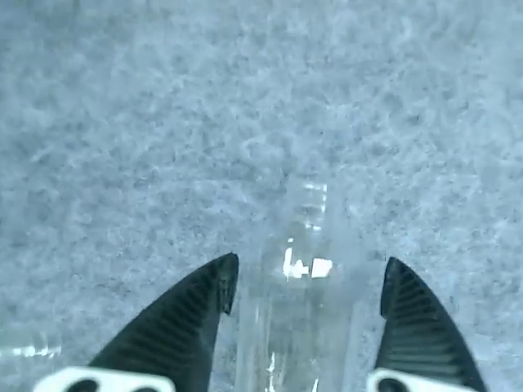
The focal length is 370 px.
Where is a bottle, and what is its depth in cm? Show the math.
Pixel: (300, 324)
Opposite edges: (246, 278), (361, 298)
Apparent span = √((361 − 246)² + (298 − 278)²) = 117 px
Physical span ≈ 4.7 cm
Depth = focal length × physical span ÷ apparent span = 370 × 4.7 ÷ 117 = 14.9 cm
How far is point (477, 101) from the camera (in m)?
0.13
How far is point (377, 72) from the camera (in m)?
0.13
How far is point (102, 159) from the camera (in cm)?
13.2
